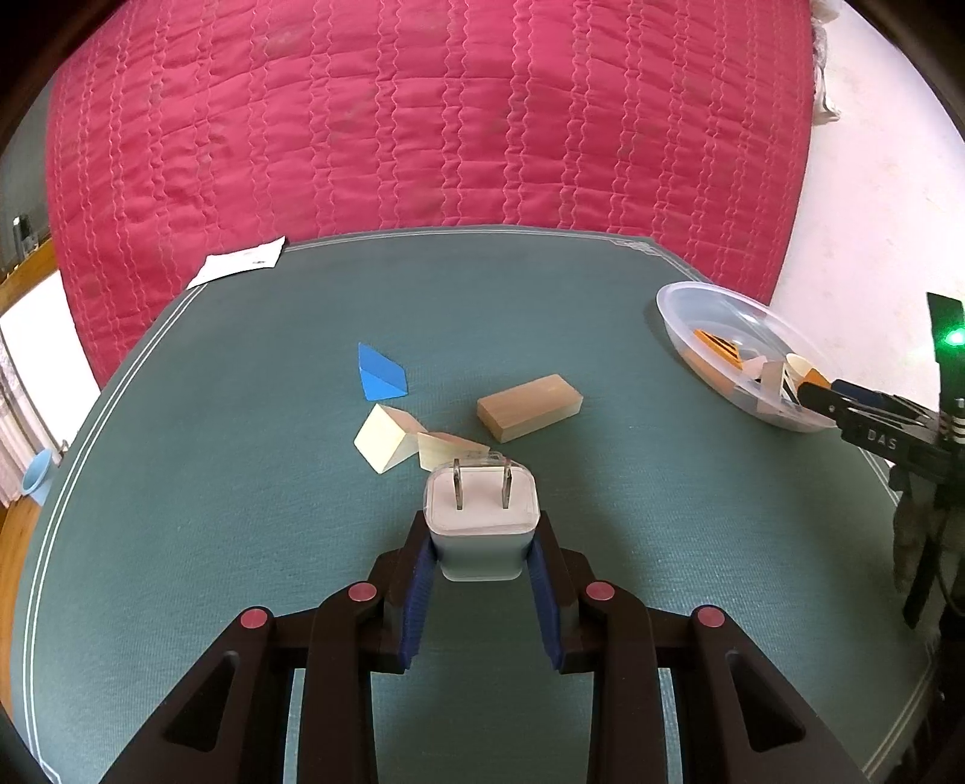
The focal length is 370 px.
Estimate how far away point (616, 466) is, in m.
0.20
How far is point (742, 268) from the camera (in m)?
0.67
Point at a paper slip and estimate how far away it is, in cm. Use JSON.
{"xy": [263, 257], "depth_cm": 42.3}
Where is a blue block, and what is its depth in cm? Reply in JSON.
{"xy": [383, 379], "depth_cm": 22.0}
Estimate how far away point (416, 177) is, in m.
0.47
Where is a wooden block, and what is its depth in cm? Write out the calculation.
Location: (514, 412)
Opposite edges: (521, 385), (539, 429)
Apparent span = √((539 − 521)² + (429 − 385)²) = 48 px
Physical span ≈ 2.9 cm
Depth = focal length × physical span ÷ apparent span = 370 × 2.9 ÷ 48 = 22.4 cm
